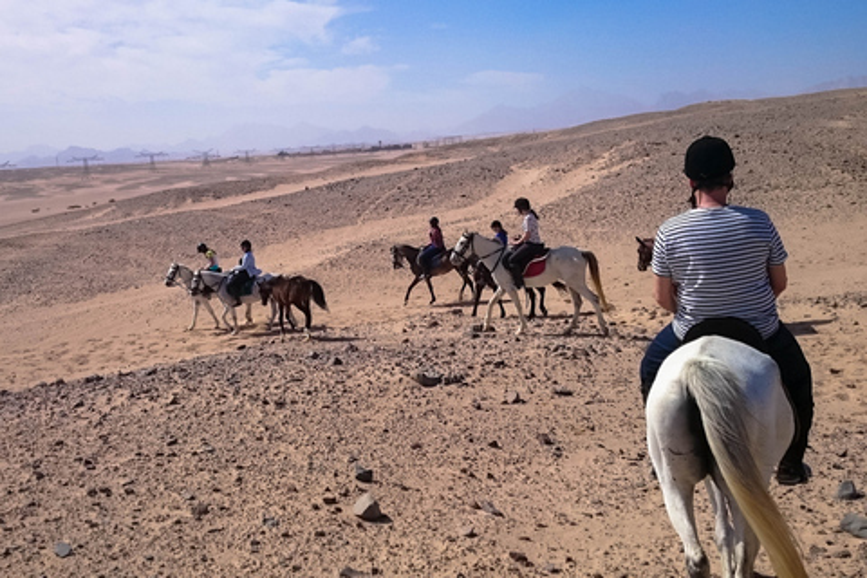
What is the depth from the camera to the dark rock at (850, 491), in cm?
581.2
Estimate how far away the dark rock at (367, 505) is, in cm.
578.5
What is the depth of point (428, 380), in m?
8.992
